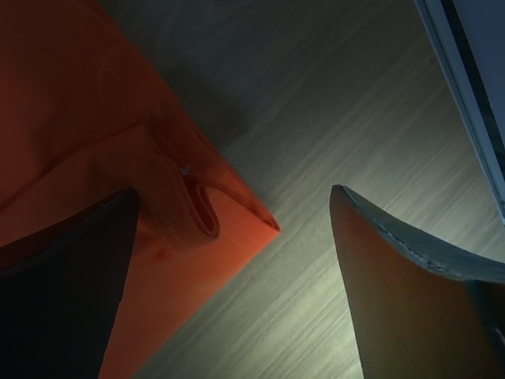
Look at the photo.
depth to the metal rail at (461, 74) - 9in.
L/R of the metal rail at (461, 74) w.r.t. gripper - Right.
